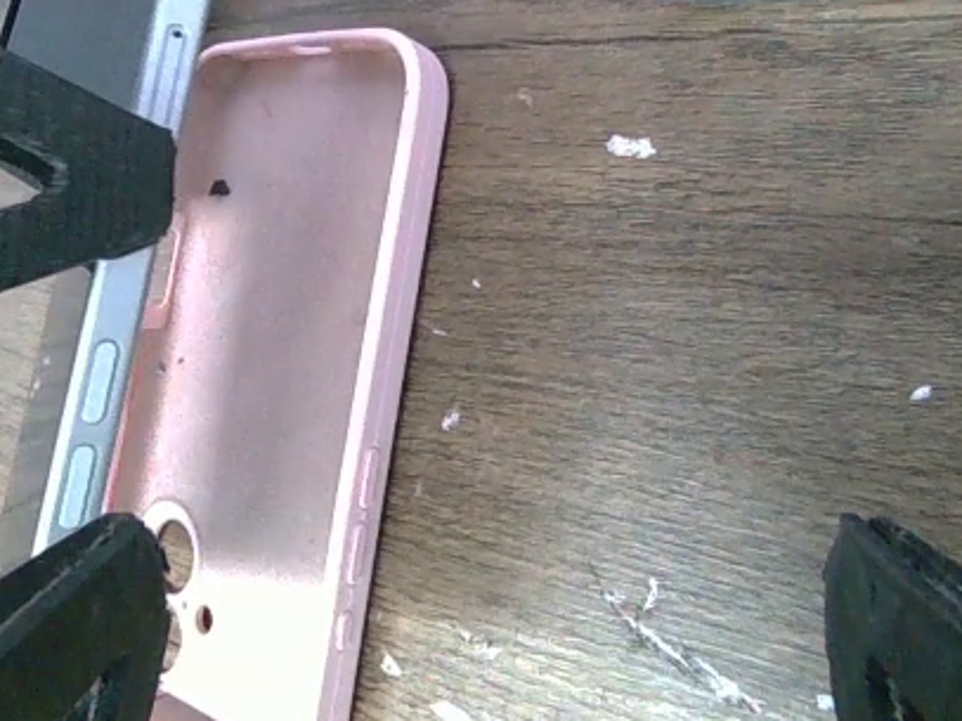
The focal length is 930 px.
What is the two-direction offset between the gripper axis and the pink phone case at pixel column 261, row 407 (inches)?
To center the pink phone case at pixel column 261, row 407 on the tool axis, the gripper moves 2.0 inches left and 1.9 inches down.
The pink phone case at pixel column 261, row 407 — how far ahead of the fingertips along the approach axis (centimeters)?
The pink phone case at pixel column 261, row 407 is 9.6 centimeters ahead.
